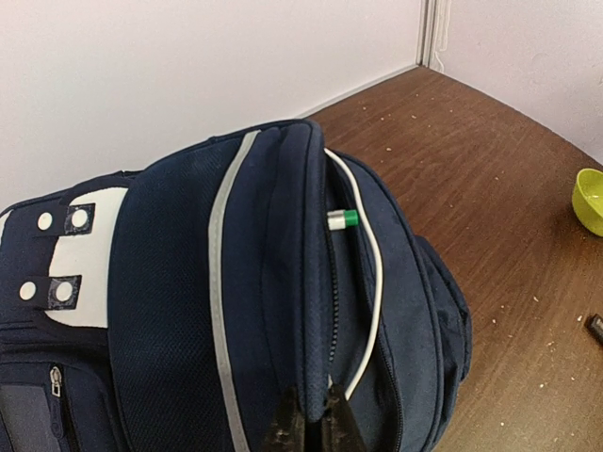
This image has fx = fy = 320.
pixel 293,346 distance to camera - 3.3 inches
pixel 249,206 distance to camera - 5.4 inches
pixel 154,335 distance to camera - 5.7 inches
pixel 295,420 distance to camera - 2.8 inches
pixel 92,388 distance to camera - 5.8 inches
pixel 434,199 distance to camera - 15.7 inches
